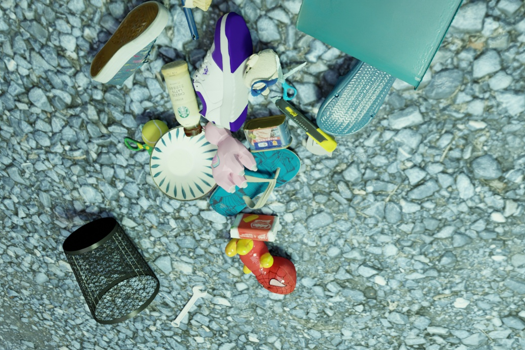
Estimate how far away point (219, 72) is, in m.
0.91
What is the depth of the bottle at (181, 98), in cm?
101.6
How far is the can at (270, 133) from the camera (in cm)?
102.7
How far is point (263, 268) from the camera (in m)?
1.20
